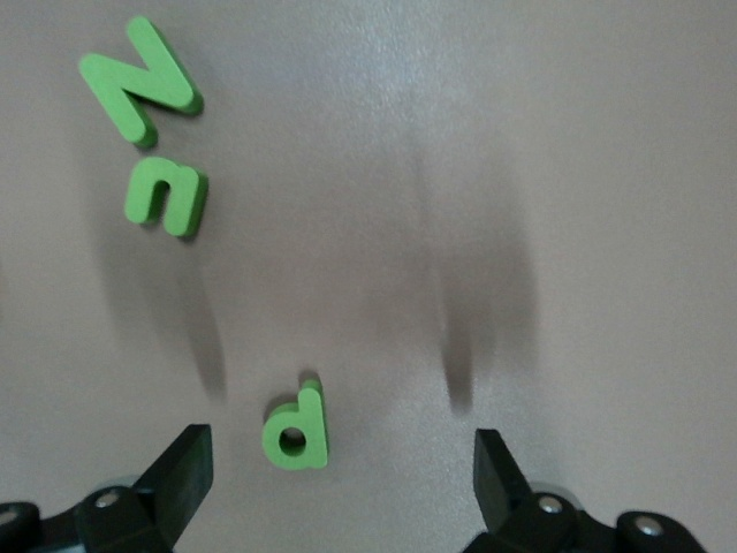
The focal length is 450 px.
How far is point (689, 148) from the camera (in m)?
0.151
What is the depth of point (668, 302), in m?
0.160
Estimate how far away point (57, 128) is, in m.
0.159
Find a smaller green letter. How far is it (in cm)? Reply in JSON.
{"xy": [295, 431], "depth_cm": 17.3}
